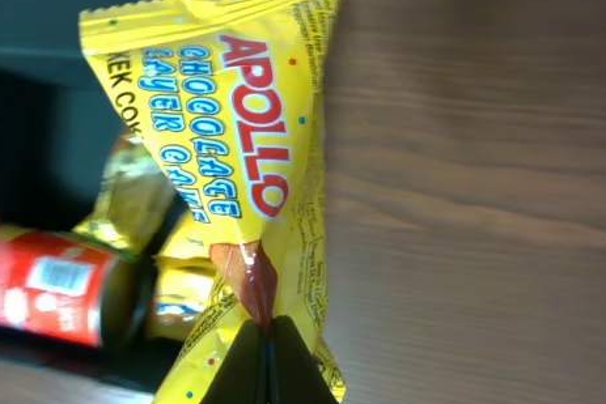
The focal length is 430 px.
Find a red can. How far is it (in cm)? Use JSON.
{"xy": [43, 283], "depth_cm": 25.3}
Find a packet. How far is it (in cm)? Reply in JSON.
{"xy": [124, 220], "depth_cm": 25.8}
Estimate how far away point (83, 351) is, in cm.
26.5
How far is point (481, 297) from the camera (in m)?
0.27
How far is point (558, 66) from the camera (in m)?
0.26
